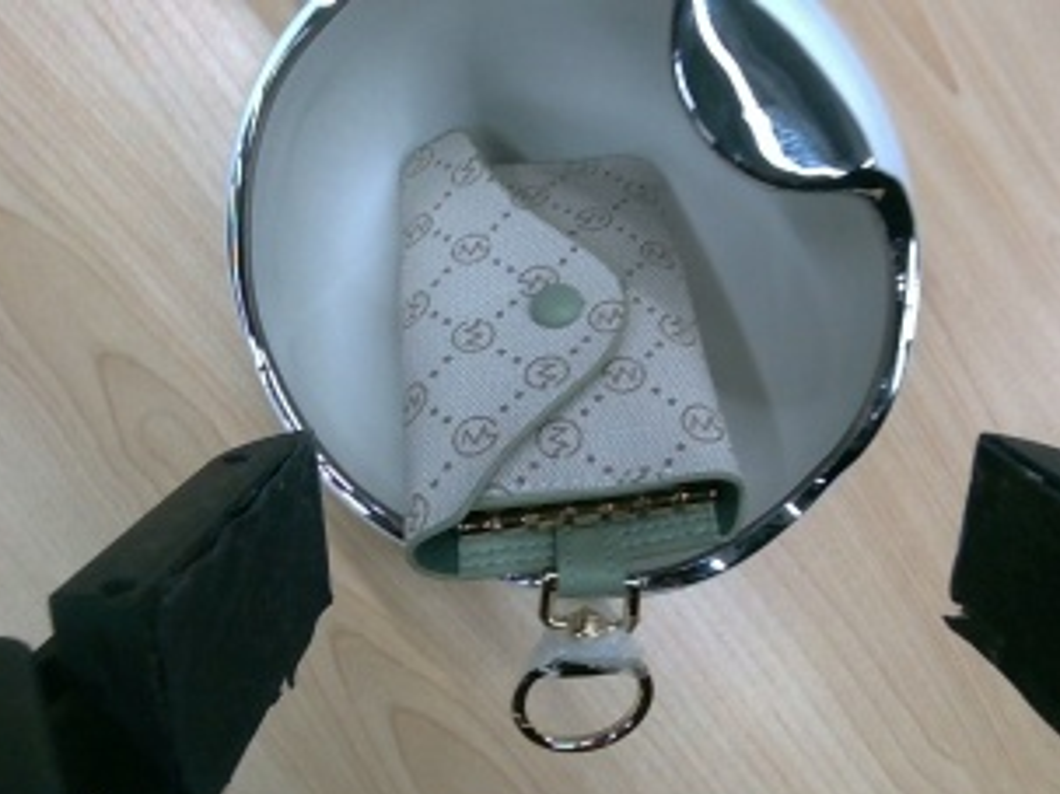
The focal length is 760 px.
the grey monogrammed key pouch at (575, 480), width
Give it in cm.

Approximately 5.9 cm.

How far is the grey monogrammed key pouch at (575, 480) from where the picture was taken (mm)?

Approximately 135 mm.

